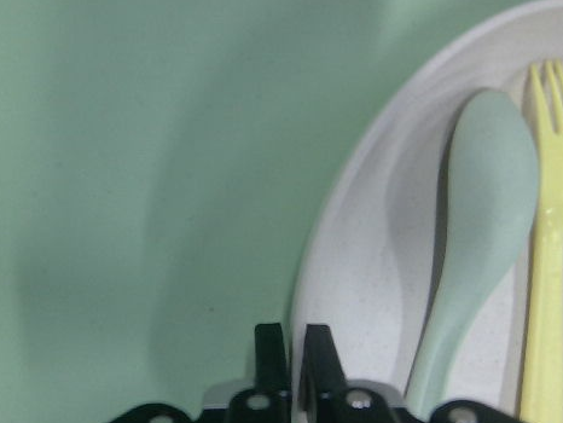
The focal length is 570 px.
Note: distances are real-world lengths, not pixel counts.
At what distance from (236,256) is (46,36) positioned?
0.081 metres

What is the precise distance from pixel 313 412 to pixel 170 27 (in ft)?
0.345

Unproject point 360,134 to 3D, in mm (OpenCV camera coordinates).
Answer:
(25, -24, 179)

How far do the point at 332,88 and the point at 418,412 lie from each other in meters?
0.116

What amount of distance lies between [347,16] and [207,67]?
49mm

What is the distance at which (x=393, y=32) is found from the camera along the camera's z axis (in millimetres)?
185

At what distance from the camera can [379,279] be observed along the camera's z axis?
0.186 m

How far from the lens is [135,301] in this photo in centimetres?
16.3

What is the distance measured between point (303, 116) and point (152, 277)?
0.067m

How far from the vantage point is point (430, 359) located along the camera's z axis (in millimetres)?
137

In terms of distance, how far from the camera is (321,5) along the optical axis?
172 mm

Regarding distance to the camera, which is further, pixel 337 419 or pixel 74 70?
pixel 74 70

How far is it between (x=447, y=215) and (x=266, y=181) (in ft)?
0.198

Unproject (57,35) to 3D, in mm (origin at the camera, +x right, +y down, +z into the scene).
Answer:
(-57, -45, 142)

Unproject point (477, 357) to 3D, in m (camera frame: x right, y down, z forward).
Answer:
(0.073, 0.054, 0.214)

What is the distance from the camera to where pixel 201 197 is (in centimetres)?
16.7

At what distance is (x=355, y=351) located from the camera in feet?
0.613

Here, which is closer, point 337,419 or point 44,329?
point 337,419

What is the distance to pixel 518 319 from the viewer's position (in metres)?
0.216

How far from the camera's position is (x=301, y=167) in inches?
6.94

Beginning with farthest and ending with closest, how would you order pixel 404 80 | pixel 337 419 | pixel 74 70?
pixel 404 80, pixel 74 70, pixel 337 419

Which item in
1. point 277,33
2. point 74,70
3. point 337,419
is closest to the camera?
point 337,419
